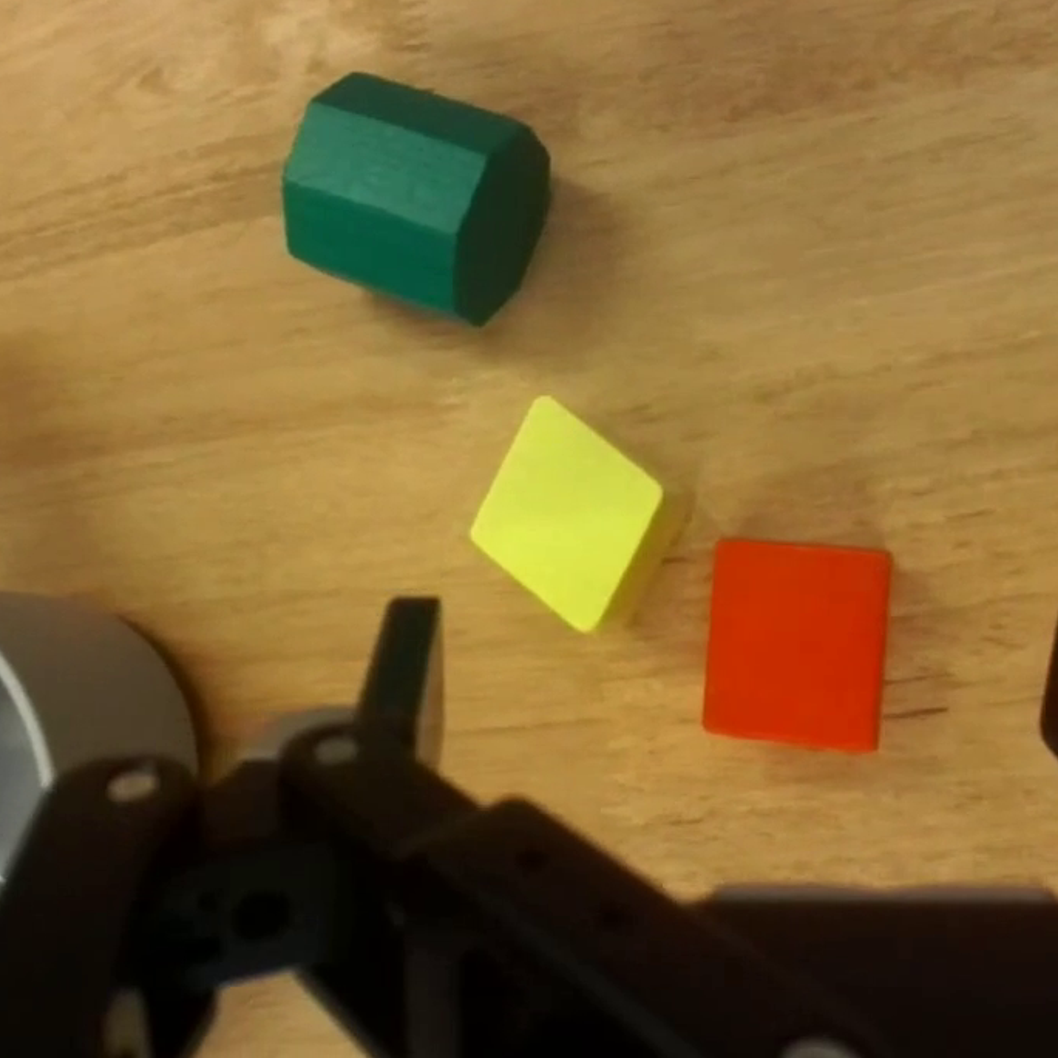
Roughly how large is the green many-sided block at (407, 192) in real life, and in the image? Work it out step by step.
Actual size ~ 4.9 cm
Edges: (291, 154), (537, 236)
Size in the image = sqrt((537 - 291)**2 + (236 - 154)**2) = 259 px
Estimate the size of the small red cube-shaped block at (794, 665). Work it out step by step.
Actual size ~ 3.2 cm
Edges: (789, 741), (804, 546)
Size in the image = sqrt((804 - 789)**2 + (741 - 546)**2) = 196 px
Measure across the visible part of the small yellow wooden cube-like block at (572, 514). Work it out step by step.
Actual size ~ 2.8 cm
Edges: (520, 581), (621, 454)
Size in the image = sqrt((621 - 520)**2 + (581 - 454)**2) = 162 px
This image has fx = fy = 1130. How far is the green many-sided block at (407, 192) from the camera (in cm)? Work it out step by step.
Depth = focal length * actual size / size in the image = 1130 * 4.9 / 259 = 21.4 cm
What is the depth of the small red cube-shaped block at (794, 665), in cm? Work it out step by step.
Depth = focal length * actual size / size in the image = 1130 * 3.2 / 196 = 18.4 cm
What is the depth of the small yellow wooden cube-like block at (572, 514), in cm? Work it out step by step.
Depth = focal length * actual size / size in the image = 1130 * 2.8 / 162 = 19.5 cm
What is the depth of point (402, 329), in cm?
23.9
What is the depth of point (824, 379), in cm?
21.5
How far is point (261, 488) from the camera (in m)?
0.25
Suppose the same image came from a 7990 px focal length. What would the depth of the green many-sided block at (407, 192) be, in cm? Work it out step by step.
Depth = focal length * actual size / size in the image = 7990 * 4.9 / 259 = 151.2 cm
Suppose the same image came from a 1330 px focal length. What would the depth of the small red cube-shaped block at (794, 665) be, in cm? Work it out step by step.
Depth = focal length * actual size / size in the image = 1330 * 3.2 / 196 = 21.7 cm
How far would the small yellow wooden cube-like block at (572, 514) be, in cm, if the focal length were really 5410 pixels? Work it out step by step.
Depth = focal length * actual size / size in the image = 5410 * 2.8 / 162 = 93.5 cm
